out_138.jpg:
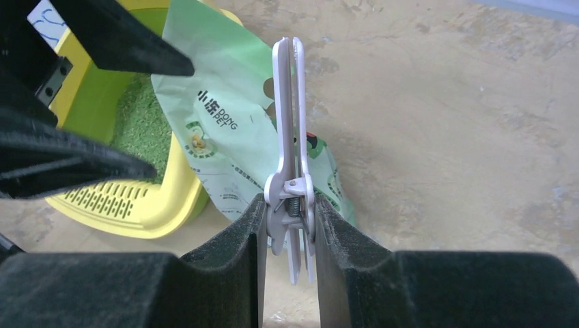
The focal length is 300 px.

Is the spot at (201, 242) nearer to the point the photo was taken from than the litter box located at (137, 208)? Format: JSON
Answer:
{"answer": false}
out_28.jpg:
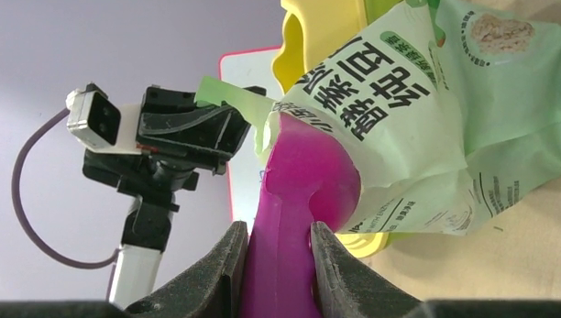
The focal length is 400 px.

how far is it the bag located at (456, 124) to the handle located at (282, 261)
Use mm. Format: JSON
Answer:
{"answer_mm": 173}
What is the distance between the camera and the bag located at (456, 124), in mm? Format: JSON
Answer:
{"answer_mm": 242}
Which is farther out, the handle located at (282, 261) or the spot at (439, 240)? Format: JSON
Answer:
{"answer": "spot at (439, 240)"}
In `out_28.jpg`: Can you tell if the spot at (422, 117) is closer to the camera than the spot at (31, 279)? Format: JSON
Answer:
{"answer": true}
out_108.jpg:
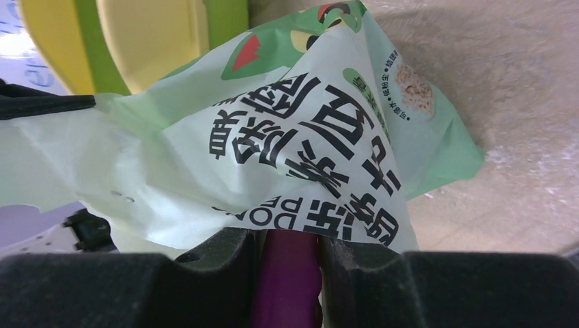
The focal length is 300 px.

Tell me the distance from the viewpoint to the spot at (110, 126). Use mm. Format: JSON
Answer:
{"answer_mm": 175}
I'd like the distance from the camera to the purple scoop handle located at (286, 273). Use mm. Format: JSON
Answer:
{"answer_mm": 96}
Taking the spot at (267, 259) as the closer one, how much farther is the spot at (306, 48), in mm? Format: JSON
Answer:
{"answer_mm": 68}
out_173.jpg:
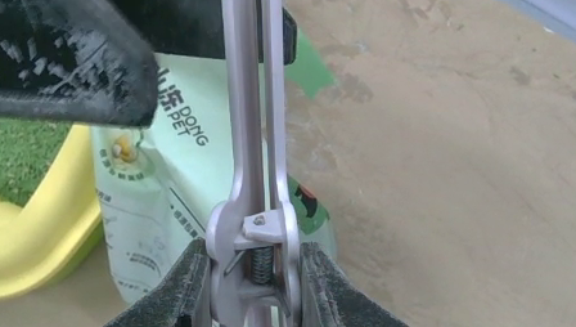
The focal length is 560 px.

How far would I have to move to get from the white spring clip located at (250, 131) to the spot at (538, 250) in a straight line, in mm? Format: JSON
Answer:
{"answer_mm": 425}
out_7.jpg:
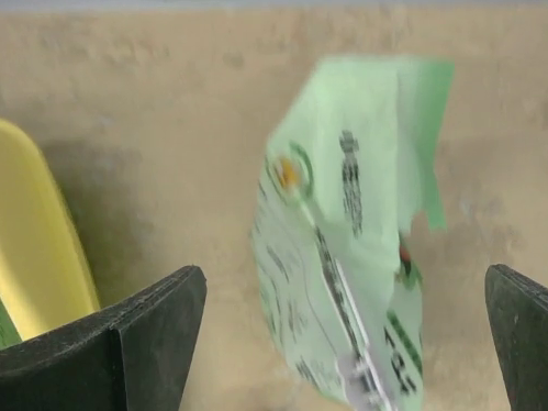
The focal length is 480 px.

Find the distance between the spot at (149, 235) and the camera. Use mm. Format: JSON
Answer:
{"answer_mm": 519}
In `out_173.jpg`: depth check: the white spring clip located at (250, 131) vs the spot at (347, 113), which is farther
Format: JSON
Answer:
{"answer": "spot at (347, 113)"}
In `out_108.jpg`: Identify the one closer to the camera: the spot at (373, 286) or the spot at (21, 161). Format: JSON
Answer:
{"answer": "spot at (373, 286)"}
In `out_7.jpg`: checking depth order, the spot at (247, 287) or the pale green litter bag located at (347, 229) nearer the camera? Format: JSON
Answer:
{"answer": "pale green litter bag located at (347, 229)"}
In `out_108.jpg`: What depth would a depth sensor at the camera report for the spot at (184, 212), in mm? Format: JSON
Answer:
{"answer_mm": 135}
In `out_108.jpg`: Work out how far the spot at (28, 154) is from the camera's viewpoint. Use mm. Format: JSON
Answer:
{"answer_mm": 168}
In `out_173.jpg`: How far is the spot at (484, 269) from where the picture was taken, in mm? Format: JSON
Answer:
{"answer_mm": 478}
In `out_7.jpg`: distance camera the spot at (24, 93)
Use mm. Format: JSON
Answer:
{"answer_mm": 579}
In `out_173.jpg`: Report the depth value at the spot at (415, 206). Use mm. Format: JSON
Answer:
{"answer_mm": 503}
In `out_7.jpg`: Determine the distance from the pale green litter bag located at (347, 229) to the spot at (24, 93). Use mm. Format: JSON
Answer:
{"answer_mm": 440}
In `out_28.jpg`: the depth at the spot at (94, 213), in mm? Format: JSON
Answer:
{"answer_mm": 952}
